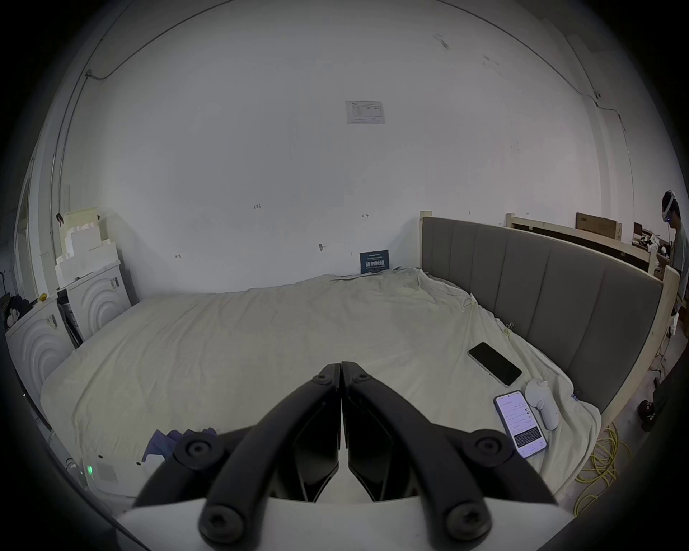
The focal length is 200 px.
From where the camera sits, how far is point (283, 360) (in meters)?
0.51

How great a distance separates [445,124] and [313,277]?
1315 millimetres

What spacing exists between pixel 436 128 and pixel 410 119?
17.9 cm

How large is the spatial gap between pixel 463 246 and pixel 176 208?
1596 millimetres

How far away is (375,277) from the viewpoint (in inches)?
42.20

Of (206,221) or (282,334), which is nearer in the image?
(282,334)

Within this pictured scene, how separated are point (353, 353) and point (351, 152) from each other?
102.2 cm

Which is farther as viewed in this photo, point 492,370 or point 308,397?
point 492,370

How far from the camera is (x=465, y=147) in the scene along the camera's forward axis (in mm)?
1033

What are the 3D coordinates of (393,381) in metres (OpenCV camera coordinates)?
(0.110, 0.239, 0.416)

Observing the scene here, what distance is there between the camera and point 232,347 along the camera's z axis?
0.57 meters

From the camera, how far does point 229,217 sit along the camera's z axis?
1039 millimetres

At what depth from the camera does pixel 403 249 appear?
47.59 inches

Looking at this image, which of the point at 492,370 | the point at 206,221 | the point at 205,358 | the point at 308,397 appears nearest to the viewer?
the point at 308,397

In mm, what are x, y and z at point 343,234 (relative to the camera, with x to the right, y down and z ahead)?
(-7, -238, 1149)

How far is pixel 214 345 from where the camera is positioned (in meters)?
0.57

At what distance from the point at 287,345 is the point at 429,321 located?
449mm

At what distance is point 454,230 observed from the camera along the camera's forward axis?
761 mm

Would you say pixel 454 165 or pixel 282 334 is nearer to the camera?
pixel 282 334

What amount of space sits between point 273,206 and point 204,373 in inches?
35.53

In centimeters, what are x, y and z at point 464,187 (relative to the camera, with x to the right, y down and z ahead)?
(79.2, -58.9, 112.0)

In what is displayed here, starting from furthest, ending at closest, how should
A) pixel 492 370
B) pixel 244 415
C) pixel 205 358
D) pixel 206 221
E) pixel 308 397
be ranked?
pixel 206 221 → pixel 205 358 → pixel 492 370 → pixel 244 415 → pixel 308 397

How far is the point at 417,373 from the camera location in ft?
1.39
